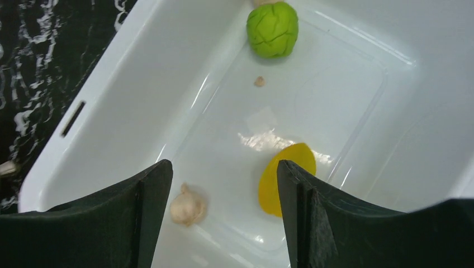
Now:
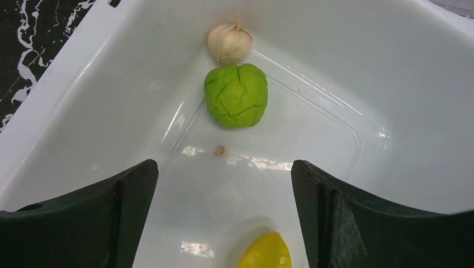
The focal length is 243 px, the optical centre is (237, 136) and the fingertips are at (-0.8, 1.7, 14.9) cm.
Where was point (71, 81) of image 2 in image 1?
out of view
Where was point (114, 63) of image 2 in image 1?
out of view
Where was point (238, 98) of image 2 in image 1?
[272, 26]
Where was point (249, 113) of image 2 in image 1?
[281, 39]
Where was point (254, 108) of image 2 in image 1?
[285, 35]
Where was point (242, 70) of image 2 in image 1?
[276, 5]
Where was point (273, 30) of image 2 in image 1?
out of view
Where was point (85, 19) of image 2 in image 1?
out of view
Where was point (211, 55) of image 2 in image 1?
[252, 2]
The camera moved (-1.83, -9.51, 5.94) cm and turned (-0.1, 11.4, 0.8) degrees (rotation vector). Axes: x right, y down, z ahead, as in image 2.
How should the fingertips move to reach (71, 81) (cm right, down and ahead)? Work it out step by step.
In image 1: out of view, so can't triangulate
Estimated depth ≈ 13.7 cm
Right of the camera = (x − centre x) × depth ÷ focal length = (71 − 237) × 13.7 ÷ 243 = -9.4 cm
Down from the camera = (y − centre y) × depth ÷ focal length = (81 − 136) × 13.7 ÷ 243 = -3.1 cm
Offset = (right, down, depth) − fingertips = (-9.4, -3.1, 13.7) − (-0.8, 1.7, 14.9) = (-8.6, -4.8, -1.2) cm
Would closing now pinch that exact spot? no
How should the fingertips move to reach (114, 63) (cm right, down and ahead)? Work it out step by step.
In image 1: out of view, so can't triangulate
Estimated depth ≈ 15.9 cm
Right of the camera = (x − centre x) × depth ÷ focal length = (114 − 237) × 15.9 ÷ 243 = -8.0 cm
Down from the camera = (y − centre y) × depth ÷ focal length = (63 − 136) × 15.9 ÷ 243 = -4.8 cm
Offset = (right, down, depth) − fingertips = (-8.0, -4.8, 15.9) − (-0.8, 1.7, 14.9) = (-7.2, -6.5, 1.0) cm
Would closing now pinch that exact spot? no
